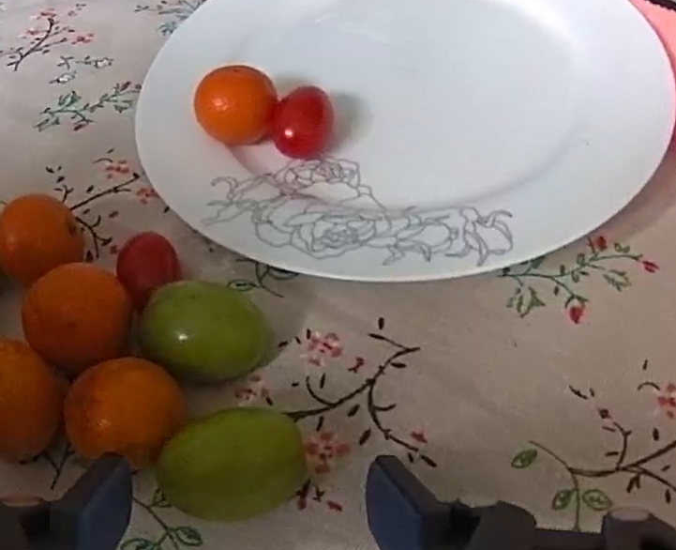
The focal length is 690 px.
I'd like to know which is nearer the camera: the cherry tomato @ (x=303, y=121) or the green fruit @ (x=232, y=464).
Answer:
The nearer one is the green fruit.
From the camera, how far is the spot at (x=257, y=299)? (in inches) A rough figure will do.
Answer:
I'd estimate 8 inches.
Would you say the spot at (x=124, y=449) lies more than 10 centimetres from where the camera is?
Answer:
Yep
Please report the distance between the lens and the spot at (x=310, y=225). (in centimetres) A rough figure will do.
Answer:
Roughly 22 centimetres from the viewpoint.
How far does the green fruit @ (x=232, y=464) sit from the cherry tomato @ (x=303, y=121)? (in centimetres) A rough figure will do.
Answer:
Close to 13 centimetres.
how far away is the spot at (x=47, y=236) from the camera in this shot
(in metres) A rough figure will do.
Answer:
Close to 0.21 metres.
